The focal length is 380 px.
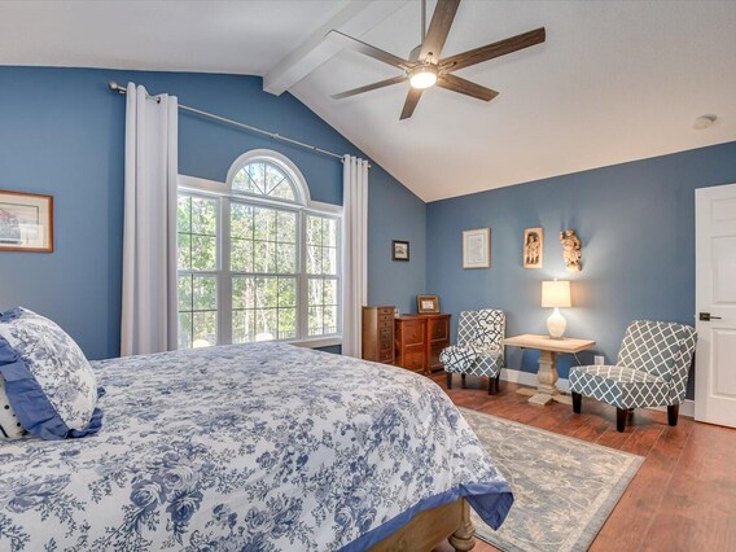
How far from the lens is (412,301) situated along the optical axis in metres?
5.57

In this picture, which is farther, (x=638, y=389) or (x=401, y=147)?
(x=401, y=147)

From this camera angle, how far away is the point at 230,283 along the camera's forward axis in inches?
143

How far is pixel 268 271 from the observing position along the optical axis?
4.00 metres

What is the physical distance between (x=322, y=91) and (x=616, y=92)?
2.72 m

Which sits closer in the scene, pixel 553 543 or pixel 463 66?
pixel 553 543

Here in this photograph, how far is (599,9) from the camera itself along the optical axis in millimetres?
2666

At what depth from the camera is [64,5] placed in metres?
2.11

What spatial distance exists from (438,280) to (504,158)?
193 centimetres

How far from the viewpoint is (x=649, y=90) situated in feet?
10.4

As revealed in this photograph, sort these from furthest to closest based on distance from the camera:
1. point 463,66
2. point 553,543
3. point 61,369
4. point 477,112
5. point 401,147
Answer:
point 401,147
point 477,112
point 463,66
point 553,543
point 61,369

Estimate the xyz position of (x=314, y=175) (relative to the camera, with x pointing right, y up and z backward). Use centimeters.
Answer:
(-62, 116, -438)

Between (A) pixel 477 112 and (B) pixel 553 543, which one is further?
(A) pixel 477 112

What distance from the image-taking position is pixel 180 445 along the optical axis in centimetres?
100

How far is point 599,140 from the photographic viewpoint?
384 centimetres

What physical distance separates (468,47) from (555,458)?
3211 millimetres

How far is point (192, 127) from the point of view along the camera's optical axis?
3.38 metres

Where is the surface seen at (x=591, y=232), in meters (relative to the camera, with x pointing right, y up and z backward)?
(2.43, 0.47, -4.28)

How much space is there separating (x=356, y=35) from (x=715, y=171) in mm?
3406

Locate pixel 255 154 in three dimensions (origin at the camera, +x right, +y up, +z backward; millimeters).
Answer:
(-1136, 1224, -3821)

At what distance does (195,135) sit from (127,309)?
1642mm

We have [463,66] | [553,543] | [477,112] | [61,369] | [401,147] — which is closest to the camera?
[61,369]

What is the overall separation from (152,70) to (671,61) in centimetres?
403
